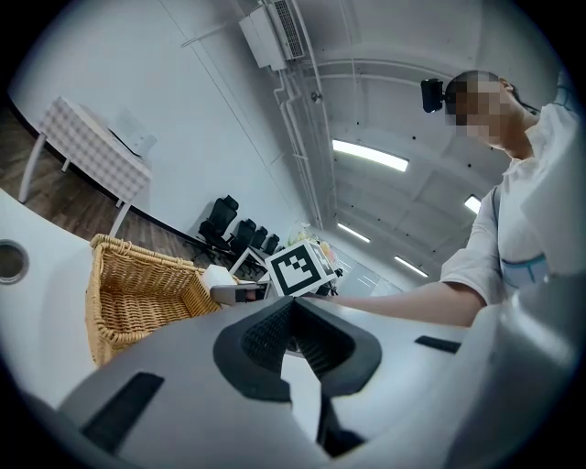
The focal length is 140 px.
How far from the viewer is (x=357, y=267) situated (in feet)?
15.678

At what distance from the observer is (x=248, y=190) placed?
105.70 inches

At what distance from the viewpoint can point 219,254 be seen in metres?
2.681

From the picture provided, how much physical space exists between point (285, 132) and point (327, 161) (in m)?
1.367

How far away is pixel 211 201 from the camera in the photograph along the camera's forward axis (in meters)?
2.173

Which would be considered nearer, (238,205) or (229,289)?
(229,289)

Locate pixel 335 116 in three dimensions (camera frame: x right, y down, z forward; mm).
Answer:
(841, -2279, 2203)

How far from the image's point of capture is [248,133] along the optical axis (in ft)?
6.688

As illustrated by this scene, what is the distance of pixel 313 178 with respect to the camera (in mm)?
3706

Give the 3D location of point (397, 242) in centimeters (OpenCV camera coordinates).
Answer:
(351.5, 34.7, 399.0)

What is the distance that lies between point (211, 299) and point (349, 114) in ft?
10.248

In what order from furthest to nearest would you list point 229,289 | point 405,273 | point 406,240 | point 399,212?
point 405,273 → point 406,240 → point 399,212 → point 229,289

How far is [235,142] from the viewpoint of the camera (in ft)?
6.461

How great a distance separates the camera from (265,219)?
3490 mm

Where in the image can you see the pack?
(215,274)

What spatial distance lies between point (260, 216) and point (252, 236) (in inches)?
21.66

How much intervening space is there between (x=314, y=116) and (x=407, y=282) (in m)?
5.779

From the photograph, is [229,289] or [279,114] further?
[279,114]
